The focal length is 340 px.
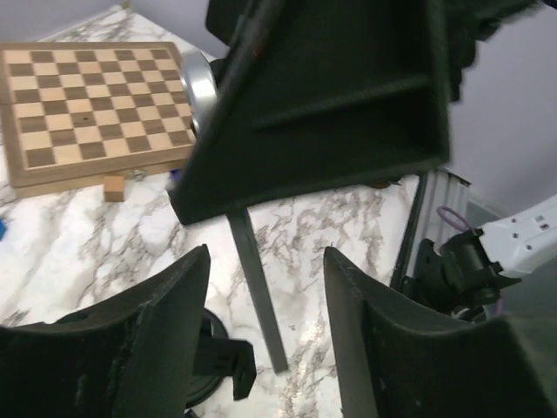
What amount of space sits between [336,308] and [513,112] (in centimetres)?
63.7

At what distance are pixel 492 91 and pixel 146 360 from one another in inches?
26.67

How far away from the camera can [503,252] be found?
0.394 m

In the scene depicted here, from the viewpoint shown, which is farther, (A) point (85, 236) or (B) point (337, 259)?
(A) point (85, 236)

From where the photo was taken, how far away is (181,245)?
0.457 metres

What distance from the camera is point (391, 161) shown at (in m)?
0.093

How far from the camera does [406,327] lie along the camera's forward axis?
64 mm

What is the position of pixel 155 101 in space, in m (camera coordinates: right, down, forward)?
(-0.204, -0.181, 0.551)

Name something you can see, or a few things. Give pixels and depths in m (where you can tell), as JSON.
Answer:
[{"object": "thin dark slab", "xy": [257, 296]}, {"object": "chessboard", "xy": [91, 104], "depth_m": 0.509}]

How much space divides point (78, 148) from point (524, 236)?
0.569 m

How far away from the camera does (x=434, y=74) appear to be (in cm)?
7.7

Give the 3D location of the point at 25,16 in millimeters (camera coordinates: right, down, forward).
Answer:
(-418, -321, 554)

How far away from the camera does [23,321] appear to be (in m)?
0.357

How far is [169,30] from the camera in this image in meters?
0.743

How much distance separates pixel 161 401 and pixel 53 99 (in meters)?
0.549

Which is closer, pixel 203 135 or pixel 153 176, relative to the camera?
pixel 203 135

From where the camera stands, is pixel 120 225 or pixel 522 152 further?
pixel 522 152

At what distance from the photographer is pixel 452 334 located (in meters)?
0.042
